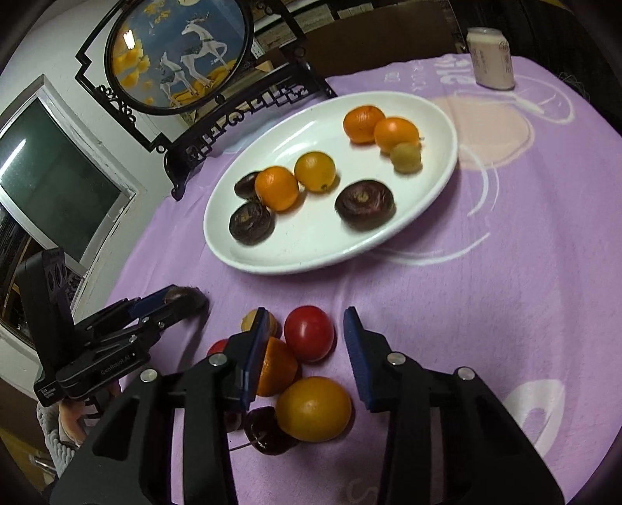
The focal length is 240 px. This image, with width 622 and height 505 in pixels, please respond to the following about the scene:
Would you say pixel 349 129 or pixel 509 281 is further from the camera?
pixel 349 129

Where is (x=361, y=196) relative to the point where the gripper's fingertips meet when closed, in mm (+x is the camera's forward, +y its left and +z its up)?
(27, -35, 75)

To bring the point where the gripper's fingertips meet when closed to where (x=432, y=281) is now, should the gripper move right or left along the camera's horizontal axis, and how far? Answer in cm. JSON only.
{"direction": "right", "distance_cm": 7.3}

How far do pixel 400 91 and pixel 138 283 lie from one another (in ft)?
1.683

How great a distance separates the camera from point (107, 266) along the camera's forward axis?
93.6cm

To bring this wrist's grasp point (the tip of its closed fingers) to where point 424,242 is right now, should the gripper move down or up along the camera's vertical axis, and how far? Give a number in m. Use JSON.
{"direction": "up", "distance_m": 0.044}

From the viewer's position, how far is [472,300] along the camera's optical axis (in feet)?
0.356

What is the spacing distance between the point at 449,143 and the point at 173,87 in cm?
47.3

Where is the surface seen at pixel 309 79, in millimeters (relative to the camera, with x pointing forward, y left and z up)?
(362, -3, 328)

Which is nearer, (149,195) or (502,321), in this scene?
(502,321)

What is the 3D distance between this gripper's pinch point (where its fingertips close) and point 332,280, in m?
0.041

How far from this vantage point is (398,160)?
16.7 centimetres

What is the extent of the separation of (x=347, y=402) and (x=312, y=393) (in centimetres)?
1.8

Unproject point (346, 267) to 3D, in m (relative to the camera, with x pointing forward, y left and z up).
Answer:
(0.163, -0.026, -0.010)

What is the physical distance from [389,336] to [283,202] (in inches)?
5.33

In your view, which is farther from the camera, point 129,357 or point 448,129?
point 448,129

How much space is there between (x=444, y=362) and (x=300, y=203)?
173 mm

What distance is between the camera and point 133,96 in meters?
0.303

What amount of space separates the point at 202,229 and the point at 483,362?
321mm

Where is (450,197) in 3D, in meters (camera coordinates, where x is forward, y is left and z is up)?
(0.151, -0.106, 0.042)

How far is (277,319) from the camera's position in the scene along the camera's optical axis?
0.166 metres

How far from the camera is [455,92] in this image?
0.723 ft

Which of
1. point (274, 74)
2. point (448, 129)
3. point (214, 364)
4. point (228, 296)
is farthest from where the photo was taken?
point (274, 74)

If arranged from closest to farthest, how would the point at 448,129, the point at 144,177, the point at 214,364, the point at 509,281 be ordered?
the point at 214,364
the point at 509,281
the point at 448,129
the point at 144,177

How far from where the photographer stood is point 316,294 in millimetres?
162

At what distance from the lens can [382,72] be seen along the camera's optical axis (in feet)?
1.175

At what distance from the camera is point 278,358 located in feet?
0.403
